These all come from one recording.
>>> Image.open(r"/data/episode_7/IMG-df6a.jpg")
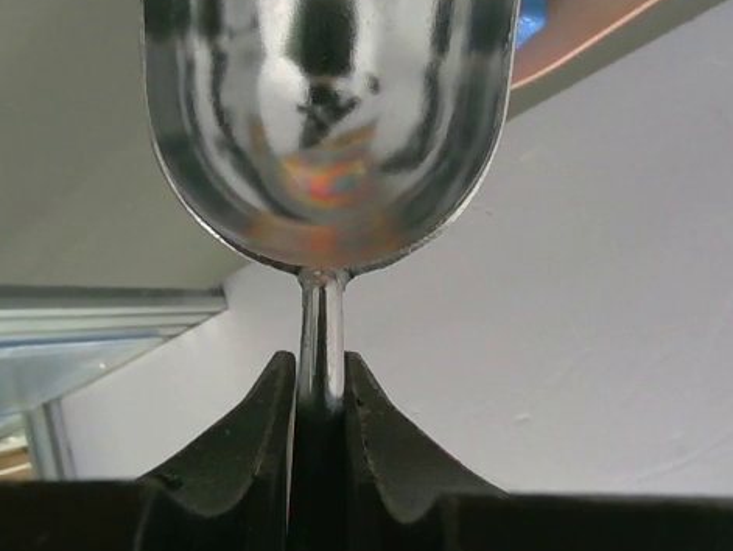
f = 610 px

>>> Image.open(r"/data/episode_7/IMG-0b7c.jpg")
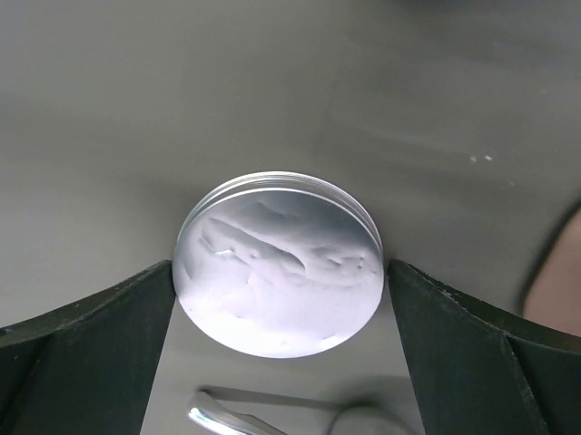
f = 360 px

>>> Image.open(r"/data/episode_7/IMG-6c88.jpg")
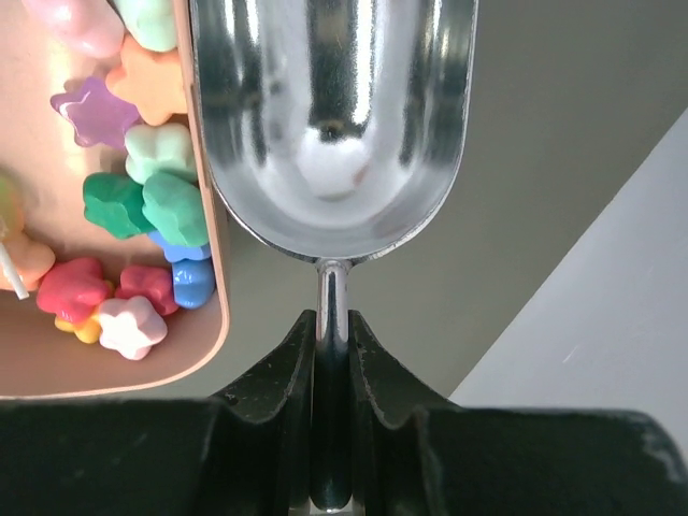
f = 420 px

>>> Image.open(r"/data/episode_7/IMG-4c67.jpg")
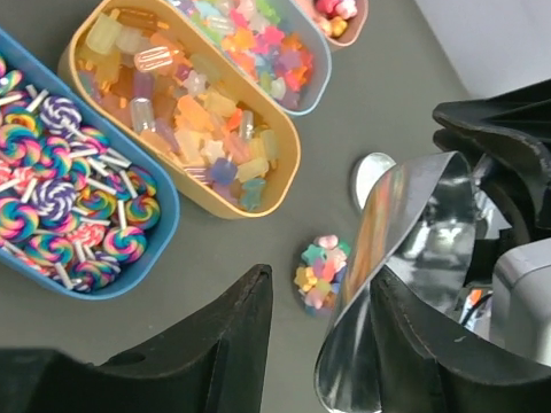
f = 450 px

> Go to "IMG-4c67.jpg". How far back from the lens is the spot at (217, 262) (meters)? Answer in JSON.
{"estimate_m": 0.387}
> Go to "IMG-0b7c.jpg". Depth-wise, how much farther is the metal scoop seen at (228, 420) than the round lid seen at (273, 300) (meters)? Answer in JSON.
{"estimate_m": 0.039}
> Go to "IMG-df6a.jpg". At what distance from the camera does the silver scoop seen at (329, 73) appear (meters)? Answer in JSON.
{"estimate_m": 0.107}
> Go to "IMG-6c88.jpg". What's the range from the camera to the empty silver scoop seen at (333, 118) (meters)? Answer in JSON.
{"estimate_m": 0.106}
